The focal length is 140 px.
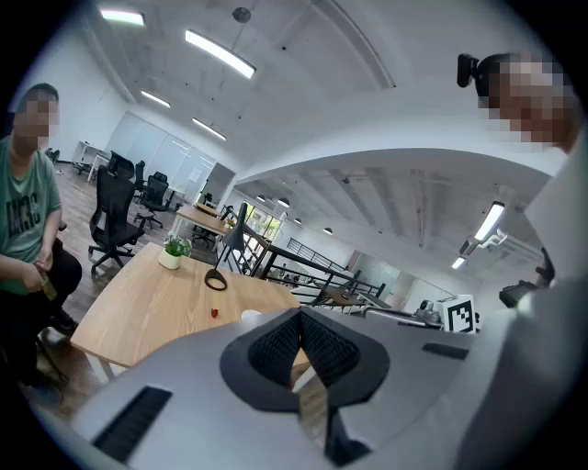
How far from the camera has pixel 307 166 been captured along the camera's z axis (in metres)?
1.78

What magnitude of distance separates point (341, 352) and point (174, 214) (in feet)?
17.86

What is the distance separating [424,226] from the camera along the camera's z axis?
3294 millimetres

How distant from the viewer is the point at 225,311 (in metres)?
0.59

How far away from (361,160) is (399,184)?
7.740 feet

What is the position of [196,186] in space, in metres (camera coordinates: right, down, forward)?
(-3.746, -1.841, 4.384)

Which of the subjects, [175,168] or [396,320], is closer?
[396,320]

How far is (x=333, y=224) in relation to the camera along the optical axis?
6.48 meters

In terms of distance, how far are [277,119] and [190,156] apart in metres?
3.49

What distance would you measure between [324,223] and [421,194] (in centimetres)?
441.4

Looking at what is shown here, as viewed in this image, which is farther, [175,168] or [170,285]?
[175,168]

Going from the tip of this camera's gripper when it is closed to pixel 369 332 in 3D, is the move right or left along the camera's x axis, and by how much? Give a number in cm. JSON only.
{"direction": "right", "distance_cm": 3.5}

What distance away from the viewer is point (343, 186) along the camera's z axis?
411.1 centimetres

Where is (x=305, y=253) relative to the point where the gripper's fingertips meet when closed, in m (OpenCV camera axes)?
(0.431, 0.794, 6.293)

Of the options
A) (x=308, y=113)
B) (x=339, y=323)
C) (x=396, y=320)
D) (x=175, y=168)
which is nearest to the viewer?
(x=339, y=323)

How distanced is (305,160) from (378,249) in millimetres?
5376

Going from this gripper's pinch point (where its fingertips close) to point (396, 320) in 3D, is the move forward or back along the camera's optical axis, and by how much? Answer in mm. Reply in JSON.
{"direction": "forward", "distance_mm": 59}

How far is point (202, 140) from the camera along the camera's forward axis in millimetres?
3871

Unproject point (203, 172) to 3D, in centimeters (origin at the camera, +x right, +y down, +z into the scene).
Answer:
(-347.5, -239.7, 437.2)

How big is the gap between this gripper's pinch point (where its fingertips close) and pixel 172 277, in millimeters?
801

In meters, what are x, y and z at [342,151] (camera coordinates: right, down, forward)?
(0.456, -0.832, 1.212)

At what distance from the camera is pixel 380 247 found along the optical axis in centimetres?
546.2

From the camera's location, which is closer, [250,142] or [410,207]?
[410,207]

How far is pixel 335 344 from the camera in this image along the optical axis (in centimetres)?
6.6

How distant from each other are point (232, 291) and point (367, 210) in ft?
16.86

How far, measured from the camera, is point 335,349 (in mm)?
65

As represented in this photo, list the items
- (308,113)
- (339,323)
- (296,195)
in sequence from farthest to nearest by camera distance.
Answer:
(296,195)
(308,113)
(339,323)
